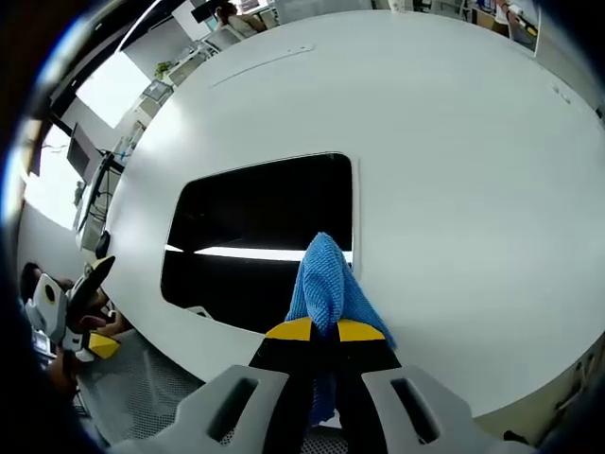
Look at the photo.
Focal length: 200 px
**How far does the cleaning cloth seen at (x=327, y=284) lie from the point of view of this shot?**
The camera is 10.1 cm from the cleaning cloth seen at (x=327, y=284).

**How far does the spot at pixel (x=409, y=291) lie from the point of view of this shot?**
The camera is 12.2 cm from the spot at pixel (x=409, y=291).

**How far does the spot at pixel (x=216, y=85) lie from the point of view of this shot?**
The camera is 35.6 cm from the spot at pixel (x=216, y=85).

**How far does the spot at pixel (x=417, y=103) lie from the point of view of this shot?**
The camera is 17.4 cm from the spot at pixel (x=417, y=103).

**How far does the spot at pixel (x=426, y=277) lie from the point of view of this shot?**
The camera is 12.1 cm from the spot at pixel (x=426, y=277).

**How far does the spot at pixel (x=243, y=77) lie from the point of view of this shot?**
The camera is 31.9 cm from the spot at pixel (x=243, y=77).

